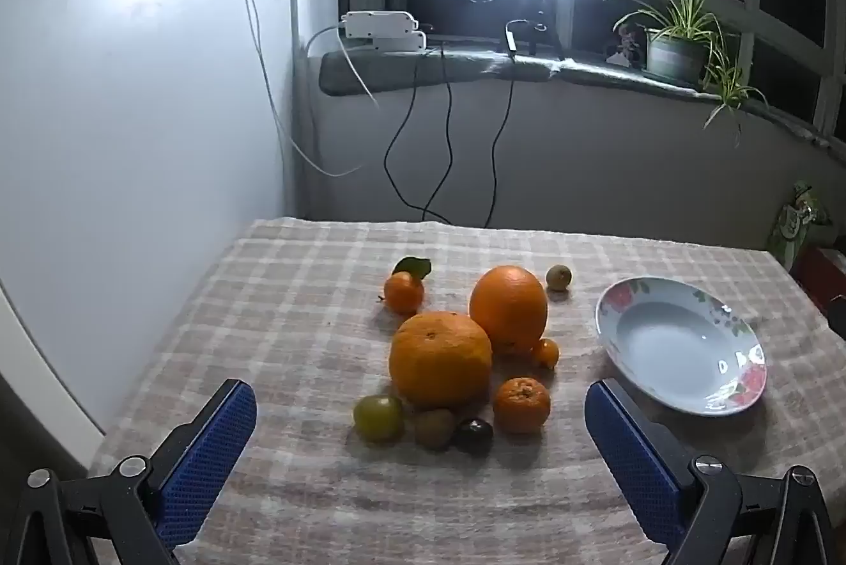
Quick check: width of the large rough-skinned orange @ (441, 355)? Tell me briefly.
Probably around 70 mm.
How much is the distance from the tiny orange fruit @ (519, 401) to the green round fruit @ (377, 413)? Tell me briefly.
About 93 mm.
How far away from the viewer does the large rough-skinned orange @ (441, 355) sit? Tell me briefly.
252 mm.
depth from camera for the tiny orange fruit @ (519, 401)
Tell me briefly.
Its depth is about 242 mm.
